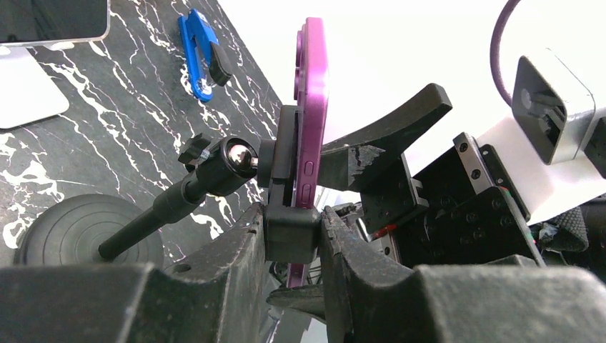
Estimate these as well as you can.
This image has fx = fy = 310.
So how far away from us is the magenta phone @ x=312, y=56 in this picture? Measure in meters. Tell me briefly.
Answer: About 0.109 meters.
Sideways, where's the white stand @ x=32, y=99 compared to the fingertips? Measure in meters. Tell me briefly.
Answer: 0.234 meters left, approximately.
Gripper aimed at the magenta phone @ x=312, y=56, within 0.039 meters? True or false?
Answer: false
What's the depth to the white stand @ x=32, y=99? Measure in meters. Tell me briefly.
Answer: The depth is 0.272 meters.
